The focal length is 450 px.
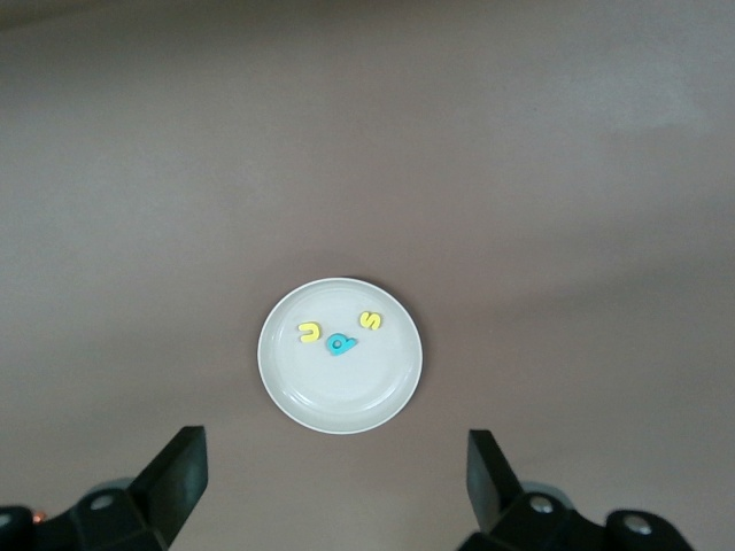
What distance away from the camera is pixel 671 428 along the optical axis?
56.4 cm

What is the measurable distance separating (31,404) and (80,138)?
13.91 inches

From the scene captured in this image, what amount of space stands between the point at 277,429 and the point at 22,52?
537 mm

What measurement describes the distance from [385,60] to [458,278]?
263 millimetres

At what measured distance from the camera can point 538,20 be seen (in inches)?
19.06

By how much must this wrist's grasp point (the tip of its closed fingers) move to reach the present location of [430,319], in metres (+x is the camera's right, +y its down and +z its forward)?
(0.084, -0.008, 0.382)

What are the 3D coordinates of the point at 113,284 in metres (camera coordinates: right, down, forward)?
(-0.319, 0.008, 0.548)

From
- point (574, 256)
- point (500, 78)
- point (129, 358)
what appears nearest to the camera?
point (500, 78)

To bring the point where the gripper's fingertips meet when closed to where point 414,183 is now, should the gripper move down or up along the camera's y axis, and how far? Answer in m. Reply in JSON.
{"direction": "up", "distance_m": 0.169}

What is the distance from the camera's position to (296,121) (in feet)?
1.667

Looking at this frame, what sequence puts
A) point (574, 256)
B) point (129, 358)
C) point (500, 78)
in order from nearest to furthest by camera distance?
point (500, 78)
point (574, 256)
point (129, 358)

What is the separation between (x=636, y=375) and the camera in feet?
1.812

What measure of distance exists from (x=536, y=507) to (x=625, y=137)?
52.0 centimetres

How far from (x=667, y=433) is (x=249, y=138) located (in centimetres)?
63.7

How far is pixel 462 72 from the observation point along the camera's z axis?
1.624 ft

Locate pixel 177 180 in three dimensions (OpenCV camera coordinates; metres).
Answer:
(-0.228, -0.114, 0.523)

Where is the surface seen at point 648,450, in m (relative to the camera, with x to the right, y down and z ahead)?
(0.360, 0.224, 0.570)

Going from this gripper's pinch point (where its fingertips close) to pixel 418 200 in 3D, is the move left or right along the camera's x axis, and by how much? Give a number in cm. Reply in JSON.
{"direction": "right", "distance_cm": 6.7}

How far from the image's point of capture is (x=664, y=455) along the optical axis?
0.570 metres

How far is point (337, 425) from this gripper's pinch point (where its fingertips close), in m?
0.417

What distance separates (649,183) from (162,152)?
569 mm

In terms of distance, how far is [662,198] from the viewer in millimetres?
514

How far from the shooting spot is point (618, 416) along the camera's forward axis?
56.2 centimetres

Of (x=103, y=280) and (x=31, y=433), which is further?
(x=31, y=433)

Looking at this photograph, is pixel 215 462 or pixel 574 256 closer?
pixel 574 256

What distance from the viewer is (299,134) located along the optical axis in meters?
0.511

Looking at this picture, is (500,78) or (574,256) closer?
(500,78)
